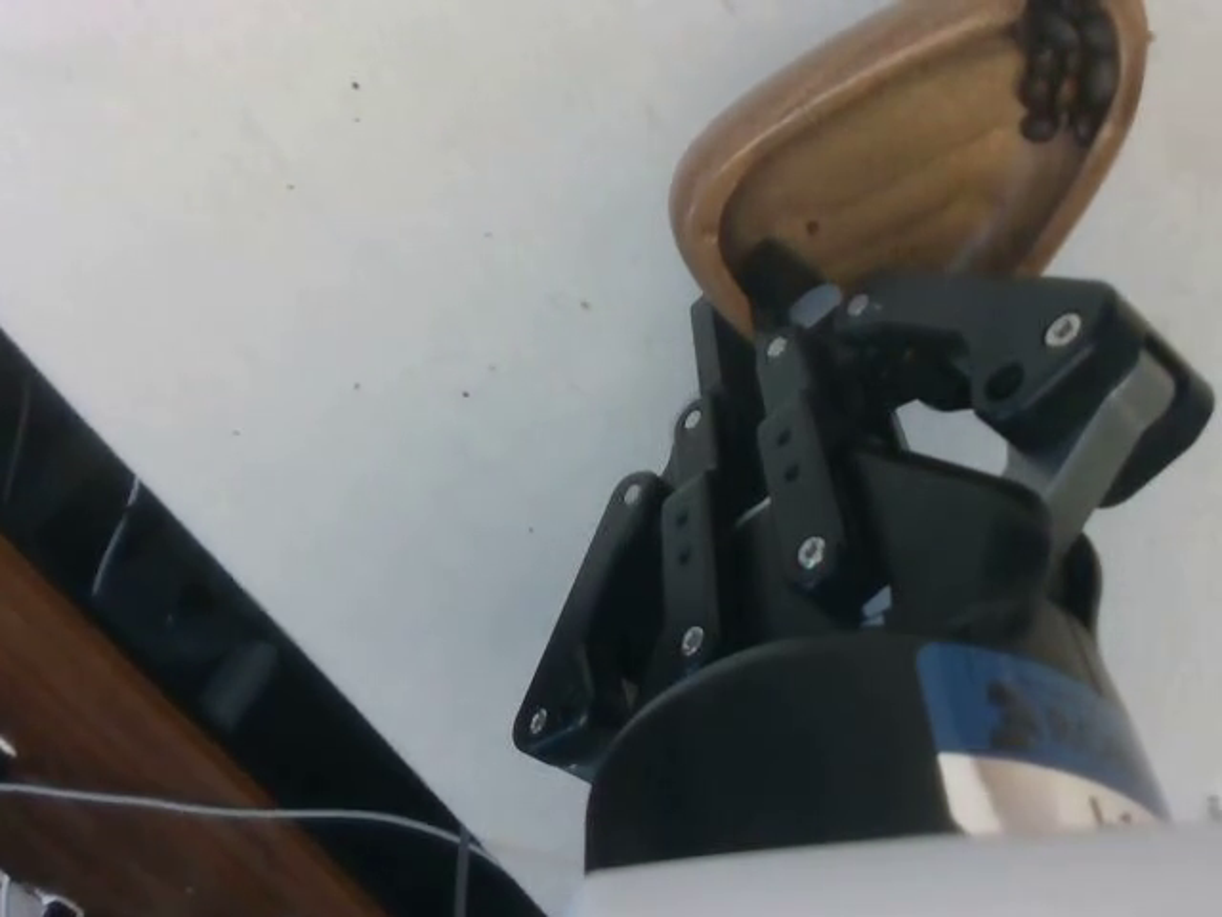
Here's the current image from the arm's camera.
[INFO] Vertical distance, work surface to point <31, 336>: 0.0 cm
